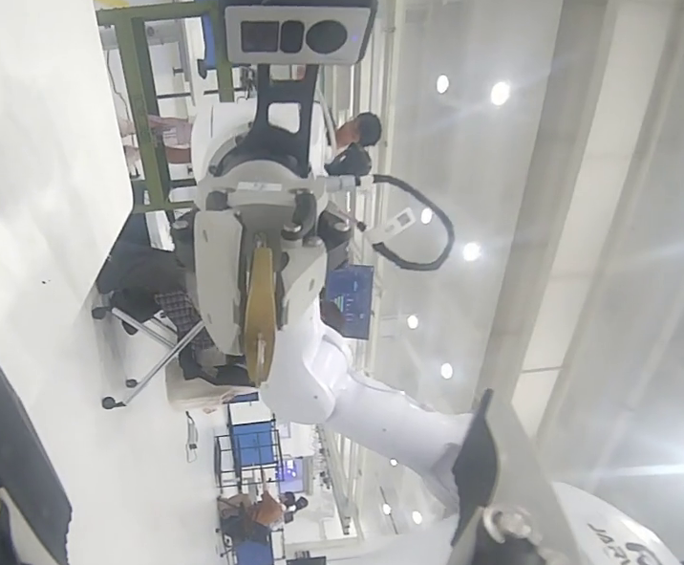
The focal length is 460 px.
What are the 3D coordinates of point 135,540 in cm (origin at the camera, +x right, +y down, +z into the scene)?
(-119.0, 148.8, 230.1)

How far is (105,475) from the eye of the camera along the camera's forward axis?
2.04m

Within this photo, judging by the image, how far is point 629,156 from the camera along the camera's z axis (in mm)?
3964

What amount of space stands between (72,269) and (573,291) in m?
4.54

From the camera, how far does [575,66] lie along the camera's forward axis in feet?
13.52

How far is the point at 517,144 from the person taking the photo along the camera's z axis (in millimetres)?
4612

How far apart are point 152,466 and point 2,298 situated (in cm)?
311.8

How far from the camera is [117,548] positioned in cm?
200.1

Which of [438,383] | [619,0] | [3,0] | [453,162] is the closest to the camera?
[3,0]

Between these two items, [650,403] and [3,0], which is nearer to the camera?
[3,0]

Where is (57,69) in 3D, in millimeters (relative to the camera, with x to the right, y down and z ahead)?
(-264, -203, 423)

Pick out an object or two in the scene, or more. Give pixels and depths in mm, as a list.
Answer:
- padlock (258, 308): 169 mm

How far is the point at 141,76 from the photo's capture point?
1.62m

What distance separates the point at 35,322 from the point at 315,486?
5.63 metres

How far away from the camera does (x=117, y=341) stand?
8.409 feet

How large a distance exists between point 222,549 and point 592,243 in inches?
191.98

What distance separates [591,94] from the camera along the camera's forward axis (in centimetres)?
381.0

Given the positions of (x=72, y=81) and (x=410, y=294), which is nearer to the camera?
(x=72, y=81)
